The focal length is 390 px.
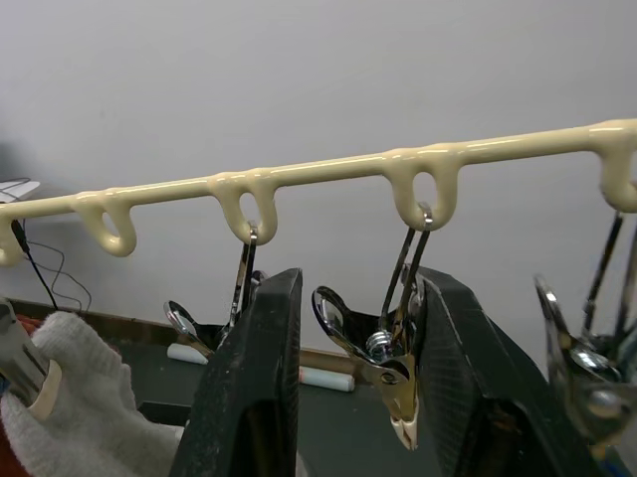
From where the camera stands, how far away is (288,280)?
8.6 cm

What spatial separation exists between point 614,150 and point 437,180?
43mm

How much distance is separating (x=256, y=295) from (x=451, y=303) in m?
0.040

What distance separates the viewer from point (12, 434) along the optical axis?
0.123m

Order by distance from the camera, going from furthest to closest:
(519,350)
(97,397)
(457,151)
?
(97,397), (457,151), (519,350)

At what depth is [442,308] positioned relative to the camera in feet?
0.257

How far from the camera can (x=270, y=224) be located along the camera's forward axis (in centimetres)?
11.9

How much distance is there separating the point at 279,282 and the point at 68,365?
0.328 feet

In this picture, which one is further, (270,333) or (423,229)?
(423,229)

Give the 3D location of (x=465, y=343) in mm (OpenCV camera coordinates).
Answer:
(26, 19, 68)

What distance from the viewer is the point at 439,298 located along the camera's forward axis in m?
0.081

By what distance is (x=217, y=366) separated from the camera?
0.065 meters

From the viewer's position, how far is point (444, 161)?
9.9cm

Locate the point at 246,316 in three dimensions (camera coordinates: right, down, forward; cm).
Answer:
(-1.4, 1.6, 7.5)

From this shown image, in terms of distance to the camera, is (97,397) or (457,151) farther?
(97,397)

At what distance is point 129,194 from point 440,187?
94 mm

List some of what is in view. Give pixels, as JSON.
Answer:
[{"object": "empty metal clip", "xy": [383, 353]}]

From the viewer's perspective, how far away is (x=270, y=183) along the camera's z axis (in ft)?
0.367
